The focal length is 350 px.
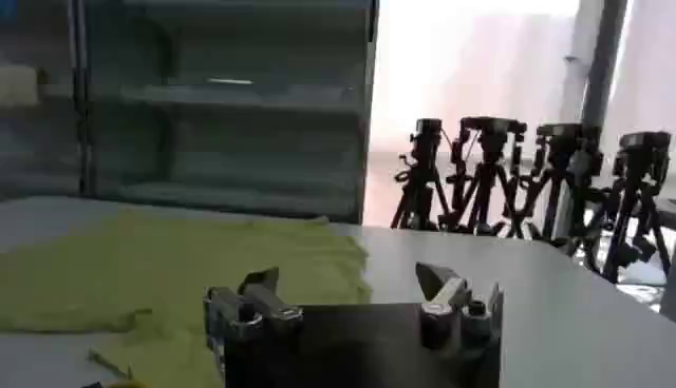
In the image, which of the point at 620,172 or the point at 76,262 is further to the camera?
the point at 620,172

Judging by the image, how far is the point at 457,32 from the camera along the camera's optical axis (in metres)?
1.643

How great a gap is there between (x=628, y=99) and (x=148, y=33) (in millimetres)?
2175

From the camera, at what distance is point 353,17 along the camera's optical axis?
1.261 metres

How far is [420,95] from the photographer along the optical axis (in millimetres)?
1693

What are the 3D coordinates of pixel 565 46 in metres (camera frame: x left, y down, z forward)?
(-1.054, -0.726, 1.633)

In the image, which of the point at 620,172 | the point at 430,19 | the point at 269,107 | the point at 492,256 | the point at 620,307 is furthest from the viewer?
the point at 430,19

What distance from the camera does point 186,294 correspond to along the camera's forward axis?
1.367 ft

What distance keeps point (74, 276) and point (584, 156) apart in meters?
1.446

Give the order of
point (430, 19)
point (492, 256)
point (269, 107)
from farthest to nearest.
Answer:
point (430, 19) > point (269, 107) > point (492, 256)

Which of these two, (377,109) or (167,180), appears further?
(377,109)

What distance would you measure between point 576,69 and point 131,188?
202.9 cm

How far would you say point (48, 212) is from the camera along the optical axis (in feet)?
2.327

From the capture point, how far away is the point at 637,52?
159.6cm

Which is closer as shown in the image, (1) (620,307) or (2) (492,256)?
(1) (620,307)

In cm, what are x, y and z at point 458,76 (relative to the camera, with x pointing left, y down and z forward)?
(-56.1, -59.8, 167.6)

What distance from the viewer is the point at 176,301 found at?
40.1 centimetres

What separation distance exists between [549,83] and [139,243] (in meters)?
1.837

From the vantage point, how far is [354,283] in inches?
18.80

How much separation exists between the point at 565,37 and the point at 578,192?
86.8 centimetres

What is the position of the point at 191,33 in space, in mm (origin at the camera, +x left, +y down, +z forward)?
(674, -751, 1555)

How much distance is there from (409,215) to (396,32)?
0.913 m

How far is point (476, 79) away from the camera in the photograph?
167.7 cm
